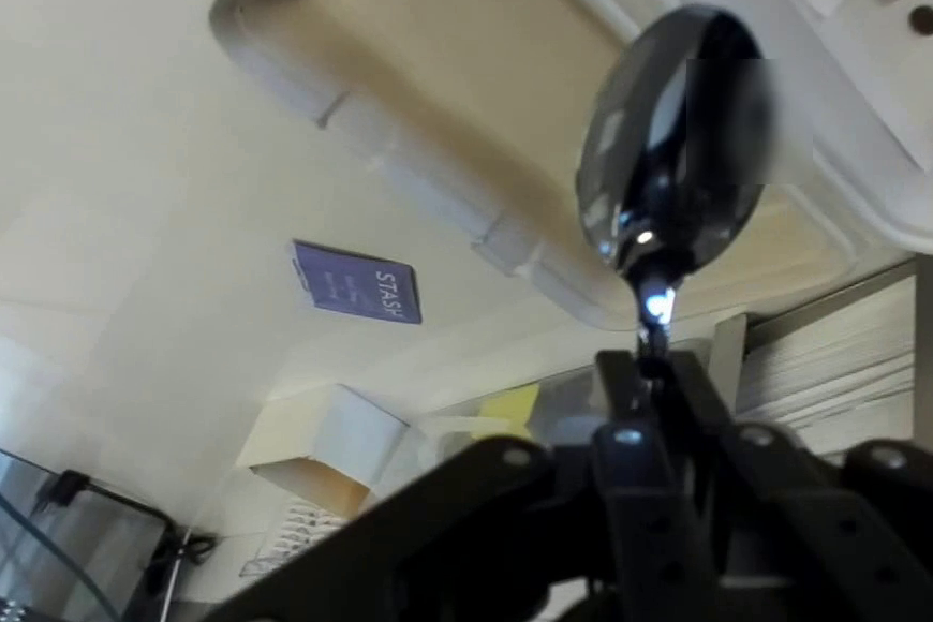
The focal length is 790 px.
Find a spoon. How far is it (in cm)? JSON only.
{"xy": [640, 151], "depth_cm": 15.6}
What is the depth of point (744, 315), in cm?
39.0
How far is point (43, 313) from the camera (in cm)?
67.8
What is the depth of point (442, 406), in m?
0.606
